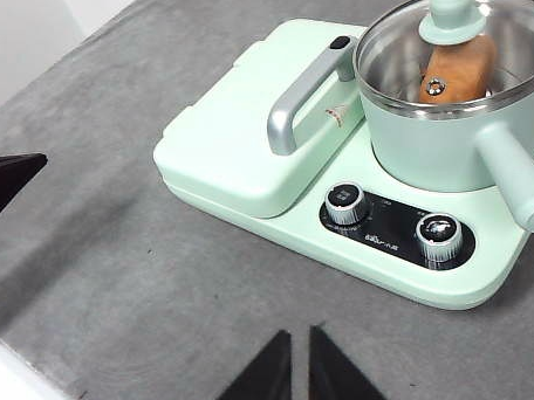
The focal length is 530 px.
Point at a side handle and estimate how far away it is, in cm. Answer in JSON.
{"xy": [336, 57], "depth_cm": 48.2}
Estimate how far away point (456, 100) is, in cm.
39.9
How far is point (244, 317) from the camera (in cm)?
47.7
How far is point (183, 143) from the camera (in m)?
0.523
